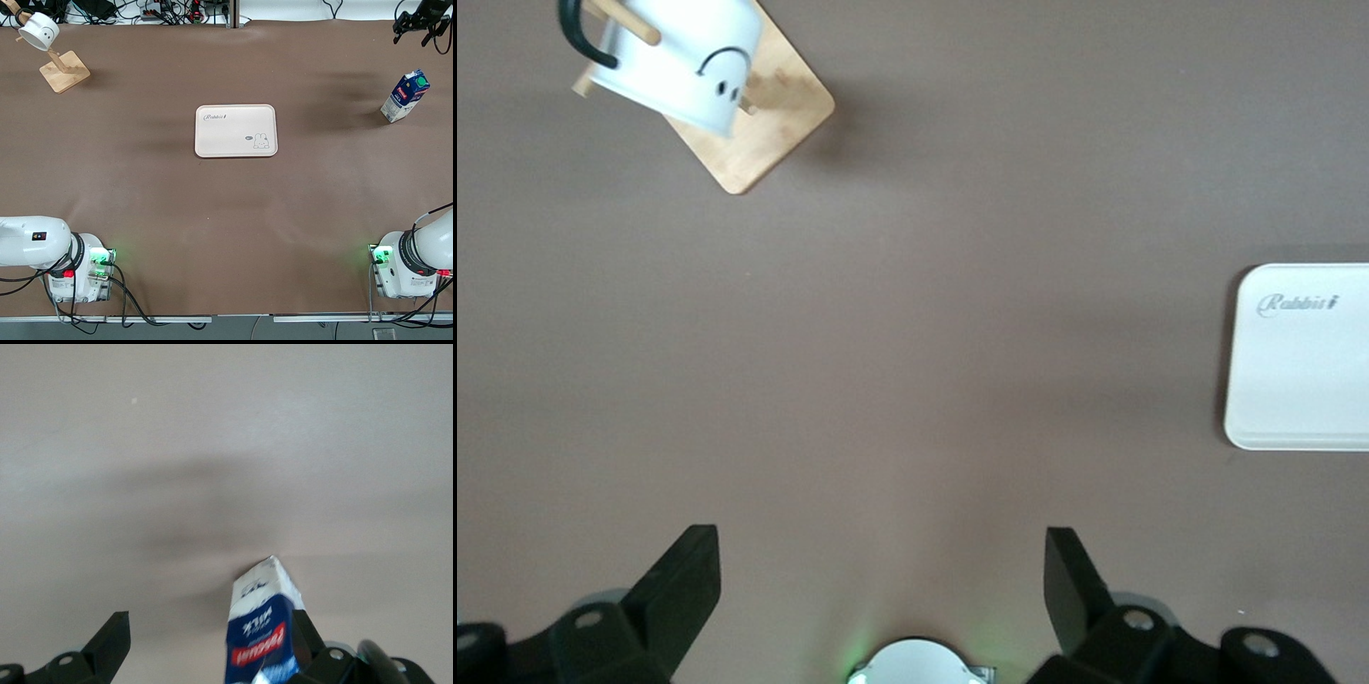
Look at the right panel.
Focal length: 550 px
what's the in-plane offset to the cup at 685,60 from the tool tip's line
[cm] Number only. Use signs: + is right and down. -13.5, -22.5
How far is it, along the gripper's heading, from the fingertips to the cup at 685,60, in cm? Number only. 19.7
